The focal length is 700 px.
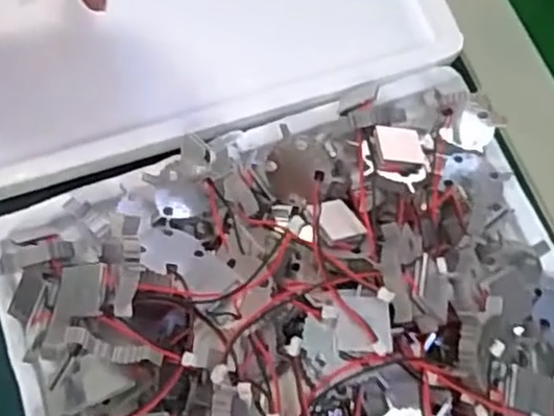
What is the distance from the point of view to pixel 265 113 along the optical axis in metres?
0.35

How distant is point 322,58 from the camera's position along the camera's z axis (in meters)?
0.37

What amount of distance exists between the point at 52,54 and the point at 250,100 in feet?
0.36

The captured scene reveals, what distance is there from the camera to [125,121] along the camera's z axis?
13.80 inches

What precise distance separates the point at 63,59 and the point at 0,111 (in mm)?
43

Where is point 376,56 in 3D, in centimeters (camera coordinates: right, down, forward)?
(5.2, -8.1, 37.0)

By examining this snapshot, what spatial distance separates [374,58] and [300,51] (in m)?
0.04

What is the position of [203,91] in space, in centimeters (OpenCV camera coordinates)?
(-3.9, -6.2, 36.0)

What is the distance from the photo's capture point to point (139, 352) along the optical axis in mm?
281

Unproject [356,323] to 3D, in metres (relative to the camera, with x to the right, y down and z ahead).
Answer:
(0.028, 0.042, 0.269)

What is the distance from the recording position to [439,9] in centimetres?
38.2

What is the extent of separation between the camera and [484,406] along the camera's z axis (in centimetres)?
27.4

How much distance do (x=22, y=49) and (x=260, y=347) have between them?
0.20m

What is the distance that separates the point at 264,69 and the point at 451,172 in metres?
0.11

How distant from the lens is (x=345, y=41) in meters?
0.38

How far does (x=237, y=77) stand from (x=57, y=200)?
113 millimetres

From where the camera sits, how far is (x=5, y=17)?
0.36 metres

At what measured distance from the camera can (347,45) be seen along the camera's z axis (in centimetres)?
37.6
